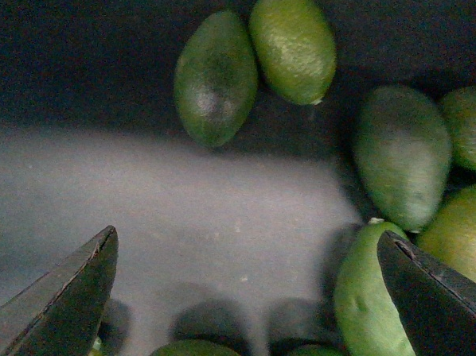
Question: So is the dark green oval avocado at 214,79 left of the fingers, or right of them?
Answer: Left.

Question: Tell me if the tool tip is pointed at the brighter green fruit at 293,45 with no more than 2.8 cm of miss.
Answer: No.

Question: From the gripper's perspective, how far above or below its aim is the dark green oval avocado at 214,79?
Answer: Up: 1.8 cm.

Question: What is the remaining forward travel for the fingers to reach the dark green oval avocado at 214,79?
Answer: 12.9 cm.

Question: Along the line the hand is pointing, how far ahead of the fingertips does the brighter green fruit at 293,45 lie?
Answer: 14.5 cm.

